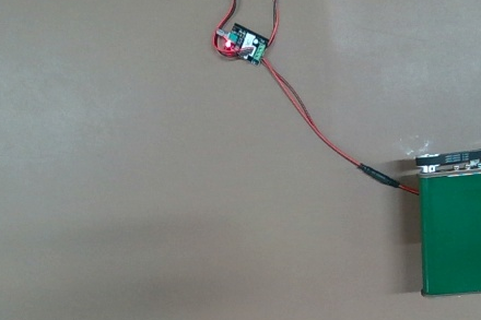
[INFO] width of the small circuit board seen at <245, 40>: 35 mm
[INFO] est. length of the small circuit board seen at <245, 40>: 51 mm
